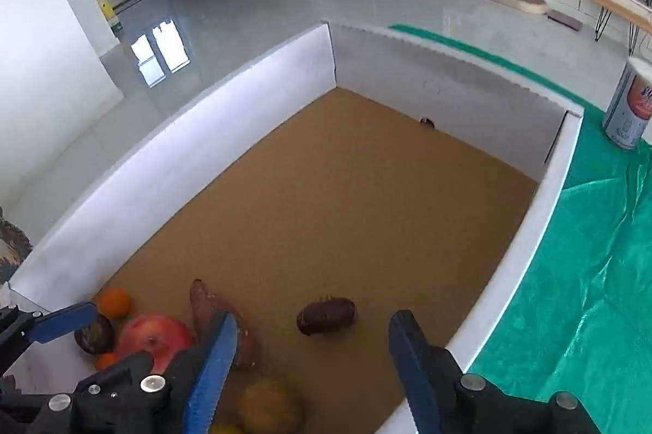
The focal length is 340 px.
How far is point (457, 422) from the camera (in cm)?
6.4
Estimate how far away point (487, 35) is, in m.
1.433
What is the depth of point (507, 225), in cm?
25.7
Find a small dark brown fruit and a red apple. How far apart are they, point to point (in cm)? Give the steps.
Small dark brown fruit: at (333, 313), depth: about 22.8 cm
Red apple: at (158, 335), depth: about 21.7 cm
Offset in the image plane: about 12.7 cm
Depth offset = 22.8 - 21.7 = 1.1 cm
Total distance = sqrt(offset in the image plane^2 + depth offset^2) = sqrt(12.7^2 + 1.1^2) = 12.7 cm
